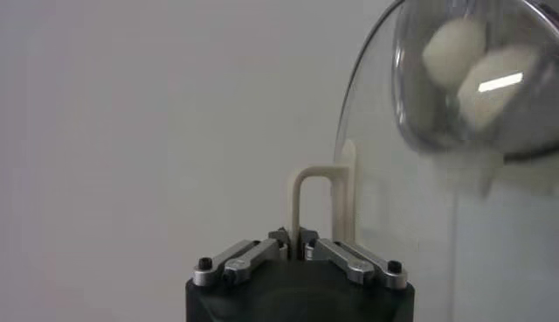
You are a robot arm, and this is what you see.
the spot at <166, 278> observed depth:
617 mm.
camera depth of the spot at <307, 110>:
609 mm.
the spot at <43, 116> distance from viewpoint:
640 mm.
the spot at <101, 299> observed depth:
625 mm.
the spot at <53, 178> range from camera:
638 mm.
